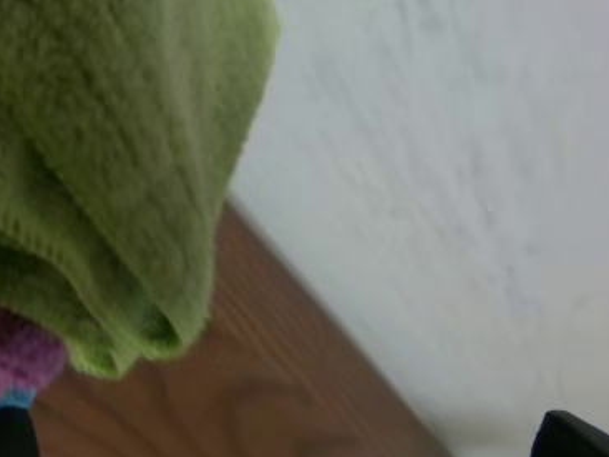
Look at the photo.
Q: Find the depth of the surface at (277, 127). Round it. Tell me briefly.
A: Approximately 12 in.
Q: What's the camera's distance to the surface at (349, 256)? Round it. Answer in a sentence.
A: That's 16 in.
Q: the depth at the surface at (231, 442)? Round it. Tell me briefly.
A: Depth: 14 in.
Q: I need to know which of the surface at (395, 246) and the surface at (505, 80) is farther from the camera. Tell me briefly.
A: The surface at (395, 246).
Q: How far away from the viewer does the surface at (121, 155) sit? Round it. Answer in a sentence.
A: The surface at (121, 155) sits about 4 in away.
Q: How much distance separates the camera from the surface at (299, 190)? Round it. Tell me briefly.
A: 14 in.
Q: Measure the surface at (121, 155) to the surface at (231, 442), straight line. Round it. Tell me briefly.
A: Roughly 12 in.
